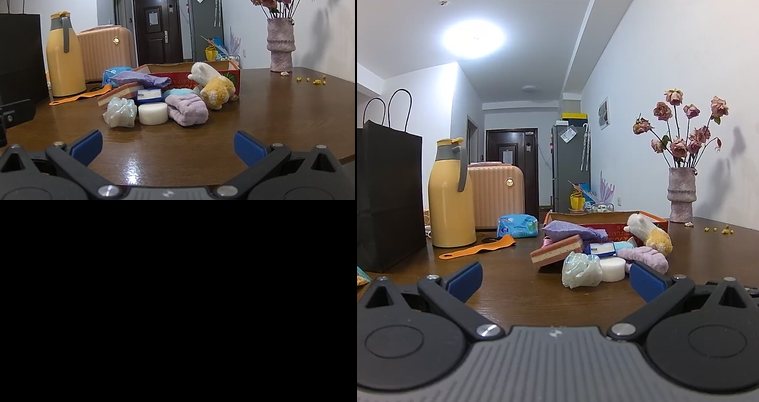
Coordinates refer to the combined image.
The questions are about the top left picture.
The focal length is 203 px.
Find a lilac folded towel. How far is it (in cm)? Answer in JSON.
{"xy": [187, 109], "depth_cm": 36.1}
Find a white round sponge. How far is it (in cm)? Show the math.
Location: (153, 113)
Endpoints: (138, 115), (167, 112)
Apparent size = √((167 - 138)² + (115 - 112)²) = 29 px
Real size ≈ 5.7 cm
Depth = focal length · real size / apparent size = 203 · 5.7 / 29 = 39.9 cm
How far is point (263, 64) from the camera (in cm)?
159.0
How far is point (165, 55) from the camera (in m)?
5.215
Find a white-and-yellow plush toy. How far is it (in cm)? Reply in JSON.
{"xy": [213, 85], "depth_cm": 43.8}
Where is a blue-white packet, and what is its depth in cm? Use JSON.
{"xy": [149, 95], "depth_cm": 42.5}
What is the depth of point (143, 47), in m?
5.208
